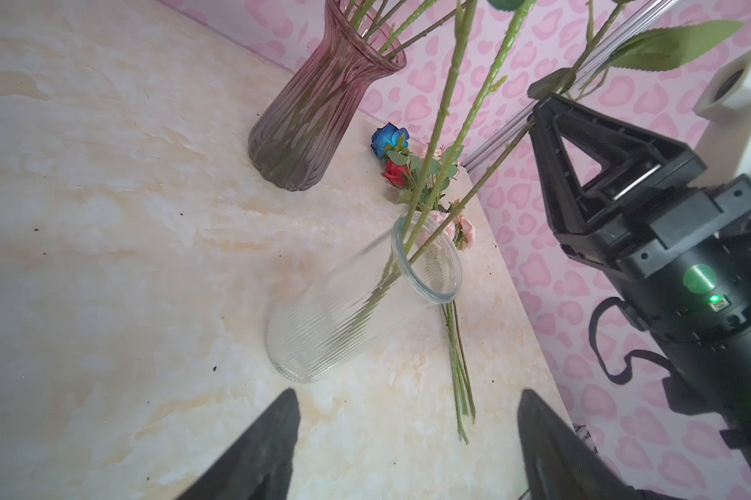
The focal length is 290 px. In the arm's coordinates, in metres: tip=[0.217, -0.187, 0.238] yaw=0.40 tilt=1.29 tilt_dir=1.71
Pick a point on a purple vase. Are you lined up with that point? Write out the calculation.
Purple vase: pixel (315, 111)
Where the gripper would land, going straight down: (199, 471)
Gap right in the image ≈ -0.038 m, ignoring height (the point only appears right of the landing spot because of the viewpoint)
Gap up in the image ≈ 0.294 m
Image right, in the arm's axes = (cos(yaw), sin(yaw)) = (cos(0.40), sin(0.40)) = (0.921, 0.389)
Image up, in the arm's axes = (-sin(yaw), cos(yaw)) = (-0.389, 0.921)
Move = gap right × image right + gap up × image up = -0.038 × (0.921, 0.389) + 0.294 × (-0.389, 0.921) = (-0.149, 0.256) m
Goal = tip + move = (0.217, -0.187) + (-0.149, 0.256) = (0.068, 0.069) m
Distance to move = √((-0.149)² + 0.256²) = 0.296 m
Lined up (within 0.02 m)? 0.296 ≥ 0.02, so no
